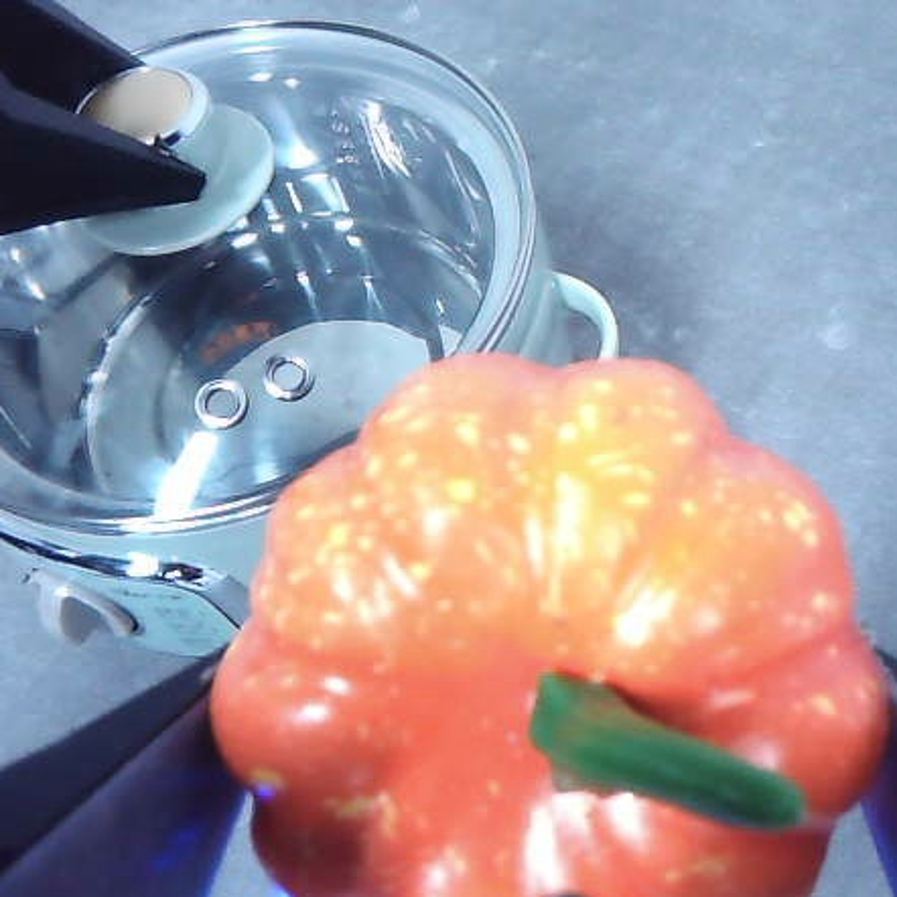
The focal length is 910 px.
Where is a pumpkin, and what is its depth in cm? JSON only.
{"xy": [536, 589], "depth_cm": 8.8}
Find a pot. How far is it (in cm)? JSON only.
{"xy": [193, 266], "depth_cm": 43.8}
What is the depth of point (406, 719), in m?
0.088
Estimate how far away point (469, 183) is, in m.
0.373
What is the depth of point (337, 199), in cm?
42.0
